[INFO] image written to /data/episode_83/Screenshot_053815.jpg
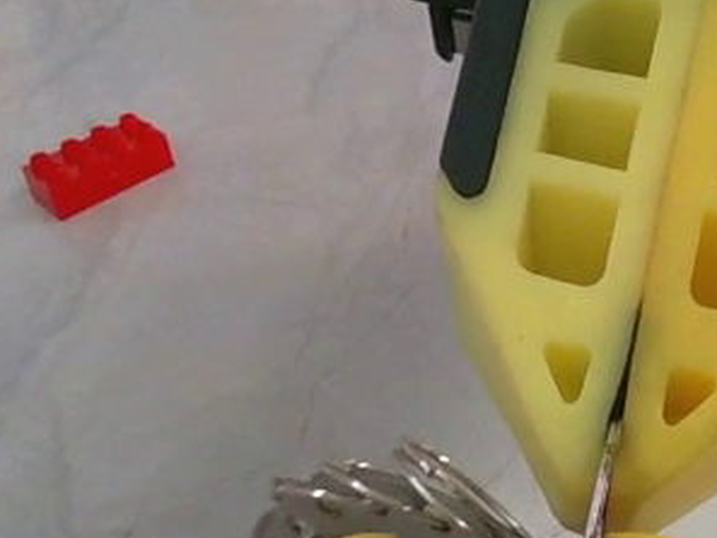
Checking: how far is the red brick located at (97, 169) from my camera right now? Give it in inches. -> 18 in
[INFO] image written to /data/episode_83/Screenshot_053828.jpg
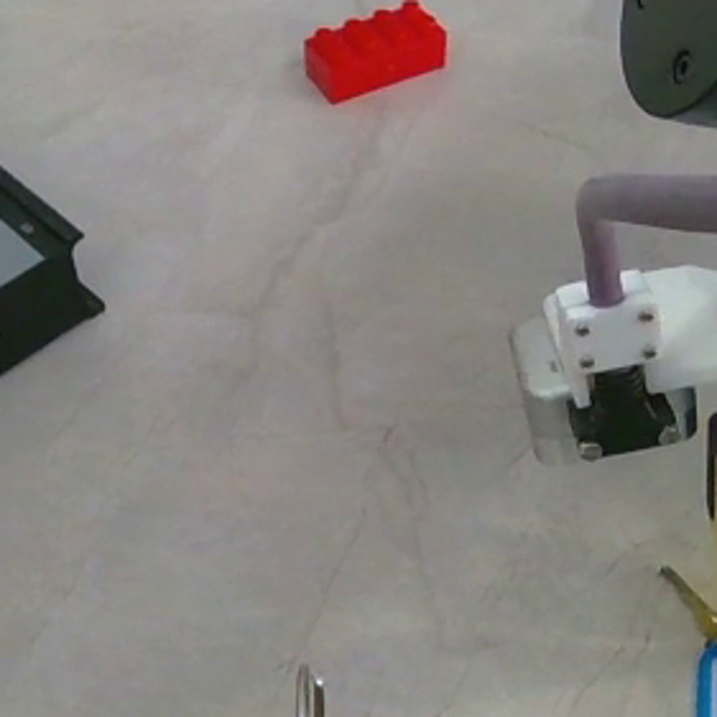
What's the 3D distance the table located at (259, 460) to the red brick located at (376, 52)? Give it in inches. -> 9 in
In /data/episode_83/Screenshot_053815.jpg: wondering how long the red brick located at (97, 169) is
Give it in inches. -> 3 in
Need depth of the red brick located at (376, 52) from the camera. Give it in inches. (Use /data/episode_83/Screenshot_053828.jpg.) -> 19 in
